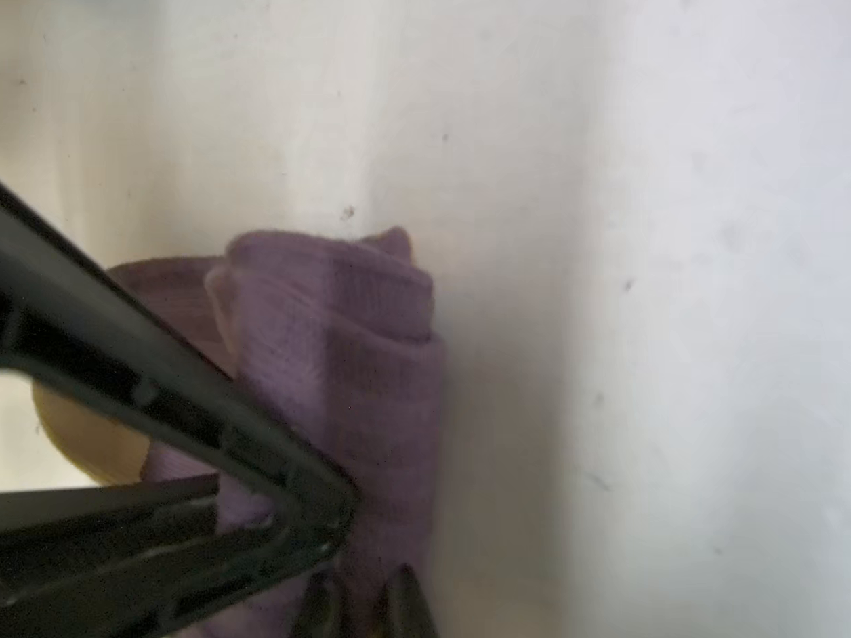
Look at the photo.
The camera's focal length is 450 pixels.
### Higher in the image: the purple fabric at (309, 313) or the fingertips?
the purple fabric at (309, 313)

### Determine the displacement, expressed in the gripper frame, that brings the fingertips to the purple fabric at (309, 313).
left by 1cm, up by 6cm and forward by 1cm

